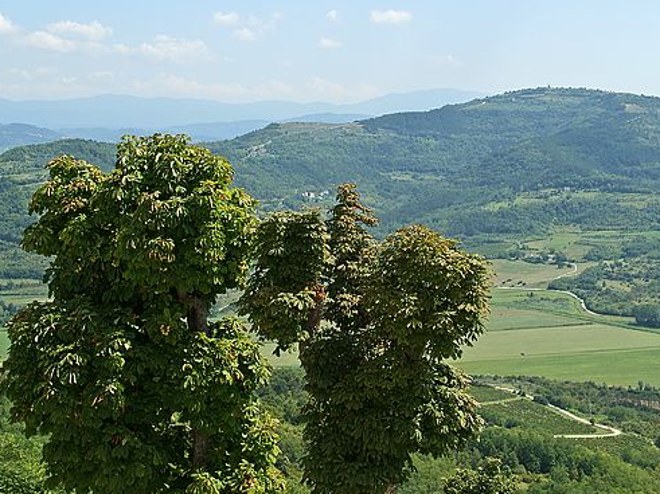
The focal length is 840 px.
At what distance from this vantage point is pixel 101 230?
1369cm

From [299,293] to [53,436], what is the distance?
17.3 ft

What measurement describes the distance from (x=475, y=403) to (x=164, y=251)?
7831 millimetres

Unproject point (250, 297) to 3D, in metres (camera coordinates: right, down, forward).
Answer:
(-1.59, 1.00, 17.15)

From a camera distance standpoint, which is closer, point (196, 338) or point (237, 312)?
point (196, 338)

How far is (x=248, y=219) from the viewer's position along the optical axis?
13819mm

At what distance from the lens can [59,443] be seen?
13.6 meters

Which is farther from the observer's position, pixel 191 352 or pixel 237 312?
pixel 237 312

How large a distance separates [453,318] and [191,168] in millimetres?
5481

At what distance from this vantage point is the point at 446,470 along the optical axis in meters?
55.5

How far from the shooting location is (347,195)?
18.5m

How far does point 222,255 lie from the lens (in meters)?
13.4

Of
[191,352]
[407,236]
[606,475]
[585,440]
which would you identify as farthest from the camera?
[585,440]

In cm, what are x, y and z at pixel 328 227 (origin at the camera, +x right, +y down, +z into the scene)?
(-2, -42, 1821)

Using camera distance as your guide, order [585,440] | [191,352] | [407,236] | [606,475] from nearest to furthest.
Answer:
[191,352] → [407,236] → [606,475] → [585,440]

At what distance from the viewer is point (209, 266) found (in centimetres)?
1339

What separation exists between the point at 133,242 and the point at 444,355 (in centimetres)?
630

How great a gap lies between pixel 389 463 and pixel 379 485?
1.45 ft

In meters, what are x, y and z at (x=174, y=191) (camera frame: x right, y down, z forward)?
(-2.48, -0.89, 13.51)

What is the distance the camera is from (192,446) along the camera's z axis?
1473cm

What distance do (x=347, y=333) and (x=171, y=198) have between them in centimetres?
565

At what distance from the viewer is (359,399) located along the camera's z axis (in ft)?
55.3

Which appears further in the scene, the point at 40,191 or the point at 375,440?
the point at 375,440
